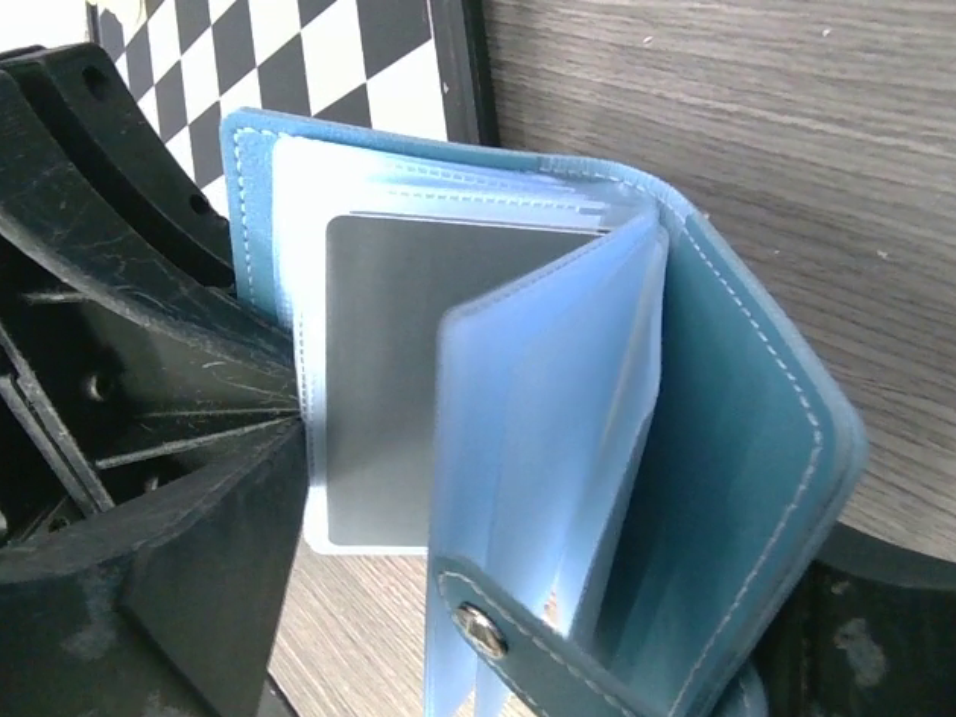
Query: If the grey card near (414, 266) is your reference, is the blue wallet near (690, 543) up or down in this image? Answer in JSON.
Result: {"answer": "down"}
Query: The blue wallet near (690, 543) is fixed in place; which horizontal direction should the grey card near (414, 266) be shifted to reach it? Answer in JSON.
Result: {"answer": "right"}
